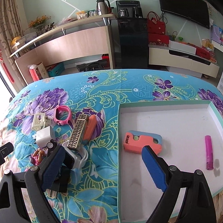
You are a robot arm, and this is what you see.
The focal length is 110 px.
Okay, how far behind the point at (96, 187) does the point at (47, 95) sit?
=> 20.7 cm
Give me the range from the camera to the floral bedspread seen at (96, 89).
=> 32.4 cm
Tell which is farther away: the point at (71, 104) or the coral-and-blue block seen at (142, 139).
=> the point at (71, 104)
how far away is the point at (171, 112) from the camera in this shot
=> 23.6 cm
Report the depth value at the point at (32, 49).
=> 108.5 cm
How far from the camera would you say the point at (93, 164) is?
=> 17.2 cm
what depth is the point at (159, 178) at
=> 6.7 cm
